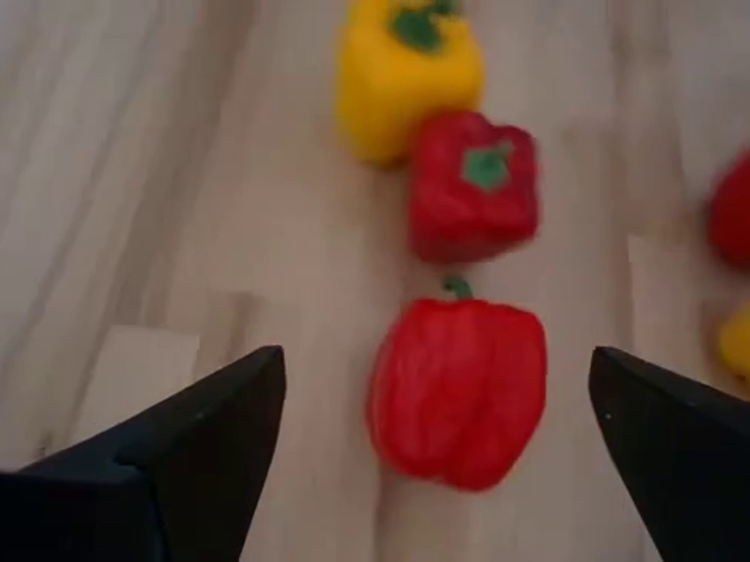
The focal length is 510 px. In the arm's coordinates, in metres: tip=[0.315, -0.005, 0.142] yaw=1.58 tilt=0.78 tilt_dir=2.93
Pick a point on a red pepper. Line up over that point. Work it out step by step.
Red pepper: pixel (455, 403)
Where the gripper would land: (374, 431)
Gap right in the picture ≈ 0.027 m
Gap up in the picture ≈ 0.008 m
Picture right, in the arm's axes = (cos(yaw), sin(yaw)) = (cos(1.58), sin(1.58)) = (-0.009, 1.000)
Picture up, in the arm's axes = (-sin(yaw), cos(yaw)) = (-1.000, -0.009)
Move = gap right · picture right + gap up · picture up = 0.027 · (-0.009, 1.000) + 0.008 · (-1.000, -0.009) = (-0.008, 0.027) m
Target = tip + move = (0.315, -0.005) + (-0.008, 0.027) = (0.307, 0.022) m
Distance to move = √((-0.008)² + 0.027²) = 0.028 m
Lined up before the move (within 0.02 m)? 0.028 ≥ 0.02, so no
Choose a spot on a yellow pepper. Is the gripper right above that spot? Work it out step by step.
Yellow pepper: pixel (411, 56)
Where the gripper would land: (374, 431)
Gap right in the picture ≈ 0.007 m
Gap up in the picture ≈ 0.158 m
Picture right, in the arm's axes = (cos(yaw), sin(yaw)) = (cos(1.58), sin(1.58)) = (-0.009, 1.000)
Picture up, in the arm's axes = (-sin(yaw), cos(yaw)) = (-1.000, -0.009)
Move = gap right · picture right + gap up · picture up = 0.007 · (-0.009, 1.000) + 0.158 · (-1.000, -0.009) = (-0.158, 0.006) m
Target = tip + move = (0.315, -0.005) + (-0.158, 0.006) = (0.157, 0.001) m
Distance to move = √((-0.158)² + 0.006²) = 0.158 m
Lined up (within 0.02 m)? 0.158 ≥ 0.02, so no
